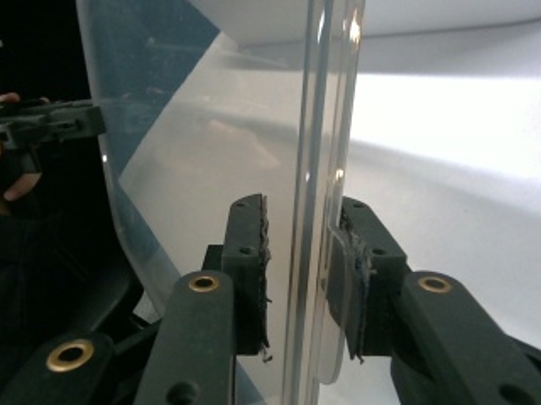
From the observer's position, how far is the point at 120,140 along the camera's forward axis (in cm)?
31.2

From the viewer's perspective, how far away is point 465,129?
142mm

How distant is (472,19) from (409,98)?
0.128 ft

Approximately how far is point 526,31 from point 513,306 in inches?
4.35

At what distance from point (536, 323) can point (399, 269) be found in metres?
0.056

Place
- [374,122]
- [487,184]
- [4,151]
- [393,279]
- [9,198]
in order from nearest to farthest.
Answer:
[393,279]
[487,184]
[374,122]
[4,151]
[9,198]

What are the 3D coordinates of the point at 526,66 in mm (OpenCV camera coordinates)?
(96, -51, 138)

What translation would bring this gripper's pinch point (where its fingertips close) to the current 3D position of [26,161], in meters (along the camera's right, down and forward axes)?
(-0.223, -0.043, 0.206)

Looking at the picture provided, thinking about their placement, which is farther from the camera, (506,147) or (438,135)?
(438,135)

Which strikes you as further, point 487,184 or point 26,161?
point 26,161

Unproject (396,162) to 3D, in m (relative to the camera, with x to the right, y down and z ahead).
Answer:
(0.053, -0.017, 0.156)

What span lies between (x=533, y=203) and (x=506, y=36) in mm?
79

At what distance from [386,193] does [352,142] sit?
1.56 inches

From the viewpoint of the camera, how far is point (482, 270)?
0.374ft

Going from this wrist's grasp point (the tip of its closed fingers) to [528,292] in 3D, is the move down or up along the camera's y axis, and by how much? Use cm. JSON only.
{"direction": "down", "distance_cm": 1.9}

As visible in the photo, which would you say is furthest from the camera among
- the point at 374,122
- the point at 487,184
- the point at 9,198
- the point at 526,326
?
the point at 9,198

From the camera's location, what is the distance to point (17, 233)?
1.072ft

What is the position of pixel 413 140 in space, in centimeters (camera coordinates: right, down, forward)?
(6.0, -2.6, 15.6)

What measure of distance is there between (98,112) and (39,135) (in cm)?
5.2

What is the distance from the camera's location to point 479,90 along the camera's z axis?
0.146 meters

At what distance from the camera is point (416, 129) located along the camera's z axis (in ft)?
0.519

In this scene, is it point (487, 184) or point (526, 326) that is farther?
point (487, 184)

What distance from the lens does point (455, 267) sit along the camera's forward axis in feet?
0.392

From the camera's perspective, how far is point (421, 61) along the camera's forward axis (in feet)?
0.574

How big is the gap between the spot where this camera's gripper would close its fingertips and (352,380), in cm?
5.2

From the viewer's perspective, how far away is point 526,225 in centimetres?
11.2

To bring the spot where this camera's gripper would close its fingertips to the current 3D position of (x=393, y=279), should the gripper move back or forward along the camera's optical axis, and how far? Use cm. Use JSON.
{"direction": "back", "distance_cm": 4.0}
